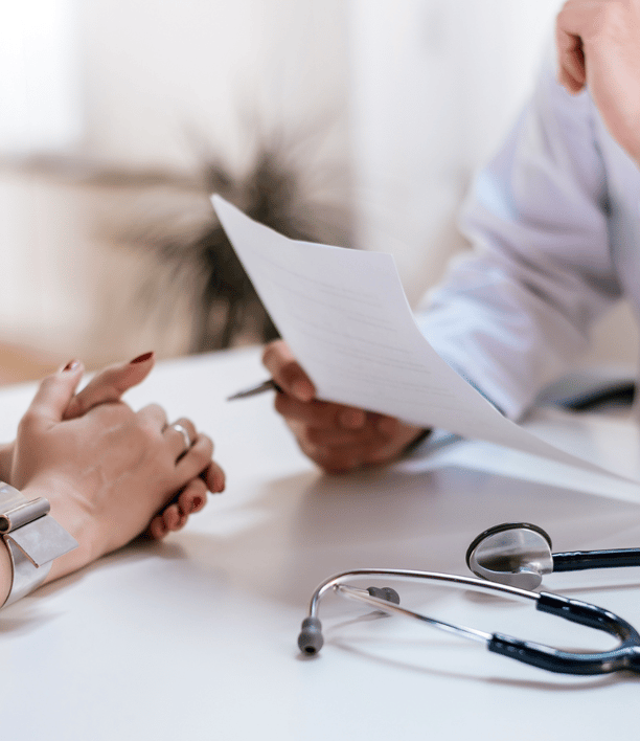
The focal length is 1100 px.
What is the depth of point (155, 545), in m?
0.669
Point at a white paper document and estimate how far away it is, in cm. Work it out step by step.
Pixel: (365, 337)
Edges: (211, 199), (600, 472)
Span in the image = √((600 - 211)² + (472 - 199)²) = 475 px
Physical span ≈ 28.3 cm
Depth = focal length · physical span / span in the image = 1100 · 28.3 / 475 = 65.5 cm
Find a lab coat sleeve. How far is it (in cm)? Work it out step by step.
Pixel: (529, 255)
Edges: (492, 400), (551, 61)
Span in the image = √((551 - 492)² + (400 - 61)²) = 344 px
Physical span ≈ 31.2 cm
Depth = focal length · physical span / span in the image = 1100 · 31.2 / 344 = 99.8 cm
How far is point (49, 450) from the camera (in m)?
0.646
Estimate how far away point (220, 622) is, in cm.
58.7
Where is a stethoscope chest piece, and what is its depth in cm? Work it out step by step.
Pixel: (511, 555)
Edges: (466, 554), (552, 556)
Span in the image = √((552 - 466)² + (556 - 554)²) = 86 px
Physical span ≈ 4.7 cm
Depth = focal length · physical span / span in the image = 1100 · 4.7 / 86 = 60.1 cm
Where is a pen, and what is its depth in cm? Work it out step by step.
Pixel: (255, 389)
Edges: (227, 399), (277, 384)
Span in the image = √((277 - 227)² + (399 - 384)²) = 52 px
Physical span ≈ 3.7 cm
Depth = focal length · physical span / span in the image = 1100 · 3.7 / 52 = 78.3 cm
